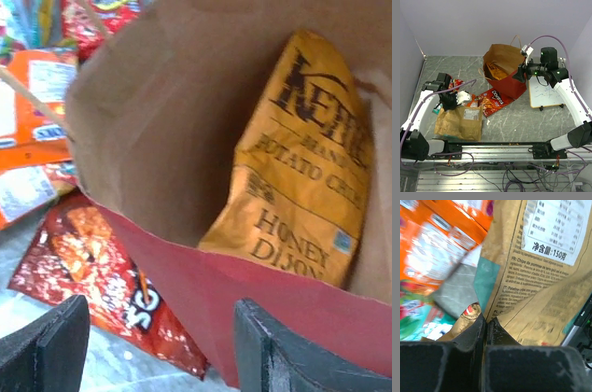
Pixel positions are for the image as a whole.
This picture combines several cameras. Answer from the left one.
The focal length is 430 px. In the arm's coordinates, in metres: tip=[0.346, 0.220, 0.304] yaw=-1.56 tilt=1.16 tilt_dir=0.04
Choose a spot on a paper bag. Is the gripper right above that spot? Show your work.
Paper bag: pixel (309, 310)
Where the gripper would land: (191, 347)
Gap right in the image ≈ 0.062 m
Gap up in the image ≈ 0.003 m
Image right, in the arm's axes = (cos(yaw), sin(yaw)) = (cos(-1.56), sin(-1.56)) = (0.011, -1.000)
Image up, in the arm's axes = (-sin(yaw), cos(yaw)) = (1.000, 0.011)
Move = gap right · image right + gap up · image up = 0.062 · (0.011, -1.000) + 0.003 · (1.000, 0.011) = (0.004, -0.062) m
Target = tip + move = (0.346, 0.220) + (0.004, -0.062) = (0.350, 0.158) m
Length of the move = √(0.004² + (-0.062)²) = 0.062 m
Lined up (within 0.02 m)? 0.062 ≥ 0.02, so no
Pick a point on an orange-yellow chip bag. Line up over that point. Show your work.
Orange-yellow chip bag: pixel (304, 159)
Where the gripper would land: (191, 347)
Gap right in the image ≈ 0.106 m
Gap up in the image ≈ 0.163 m
Image right, in the arm's axes = (cos(yaw), sin(yaw)) = (cos(-1.56), sin(-1.56)) = (0.011, -1.000)
Image up, in the arm's axes = (-sin(yaw), cos(yaw)) = (1.000, 0.011)
Move = gap right · image right + gap up · image up = 0.106 · (0.011, -1.000) + 0.163 · (1.000, 0.011) = (0.164, -0.104) m
Target = tip + move = (0.346, 0.220) + (0.164, -0.104) = (0.510, 0.116) m
Length of the move = √(0.164² + (-0.104)²) = 0.194 m
Already lined up (within 0.02 m)? 0.194 ≥ 0.02, so no
